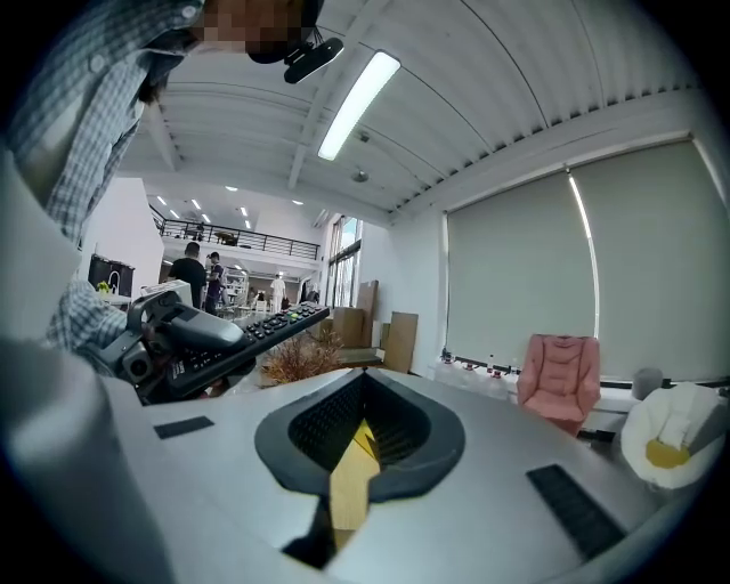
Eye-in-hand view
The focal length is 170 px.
sensor-to-spot at pixel (429, 204) distance = 2.4 m.
the spot at pixel (213, 212) camera depth = 4.8 m.
the spot at pixel (221, 332)/the spot at pixel (438, 268) closer to camera = The spot at pixel (221, 332).
farther object (the spot at pixel (443, 148) | the spot at pixel (358, 318)) = The spot at pixel (358, 318).
